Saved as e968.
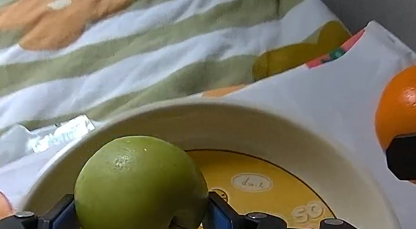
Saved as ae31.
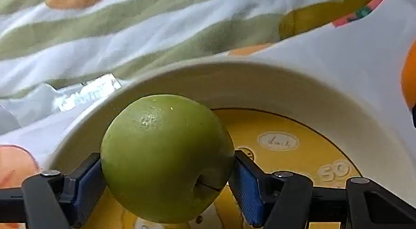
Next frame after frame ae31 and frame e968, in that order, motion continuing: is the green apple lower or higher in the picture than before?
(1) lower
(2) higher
(1) lower

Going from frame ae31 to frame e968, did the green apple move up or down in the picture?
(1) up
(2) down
(2) down

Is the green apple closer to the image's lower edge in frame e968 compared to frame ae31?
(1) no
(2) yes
(2) yes

